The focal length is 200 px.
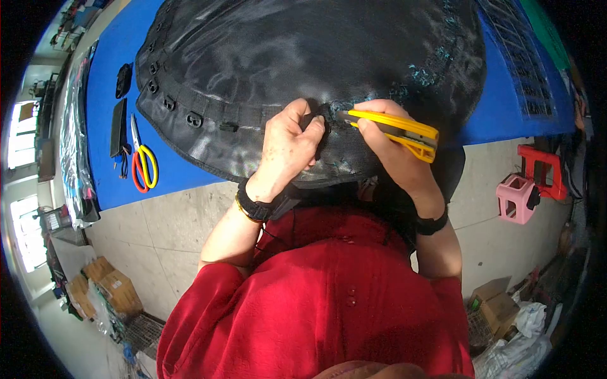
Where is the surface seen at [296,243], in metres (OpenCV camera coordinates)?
(-0.009, 0.110, 0.354)

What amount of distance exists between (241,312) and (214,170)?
0.255m

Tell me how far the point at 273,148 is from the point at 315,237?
0.195 metres

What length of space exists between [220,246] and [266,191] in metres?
0.137

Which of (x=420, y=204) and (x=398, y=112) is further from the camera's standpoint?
(x=420, y=204)

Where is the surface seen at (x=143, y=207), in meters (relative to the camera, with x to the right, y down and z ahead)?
(-1.395, 0.198, 1.286)

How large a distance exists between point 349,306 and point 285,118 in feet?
0.768

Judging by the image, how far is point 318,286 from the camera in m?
0.181

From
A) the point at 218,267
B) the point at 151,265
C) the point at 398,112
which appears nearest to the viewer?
the point at 398,112

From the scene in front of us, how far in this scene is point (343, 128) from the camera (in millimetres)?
291

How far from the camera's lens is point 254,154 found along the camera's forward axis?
319 mm

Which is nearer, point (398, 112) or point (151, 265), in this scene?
point (398, 112)

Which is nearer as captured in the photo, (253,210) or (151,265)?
(253,210)

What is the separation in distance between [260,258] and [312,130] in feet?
0.861

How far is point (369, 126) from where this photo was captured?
0.734ft

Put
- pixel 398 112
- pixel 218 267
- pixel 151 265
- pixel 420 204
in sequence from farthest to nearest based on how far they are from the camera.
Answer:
pixel 151 265 → pixel 218 267 → pixel 420 204 → pixel 398 112

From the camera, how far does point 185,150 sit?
333mm

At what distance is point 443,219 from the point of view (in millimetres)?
232

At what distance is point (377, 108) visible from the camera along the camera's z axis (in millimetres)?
222

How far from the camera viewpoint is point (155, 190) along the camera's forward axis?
0.368 m

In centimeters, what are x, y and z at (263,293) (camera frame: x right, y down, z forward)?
(-4.0, 11.6, 18.1)

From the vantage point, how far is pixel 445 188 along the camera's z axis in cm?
38.7

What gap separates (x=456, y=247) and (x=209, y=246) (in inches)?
16.95
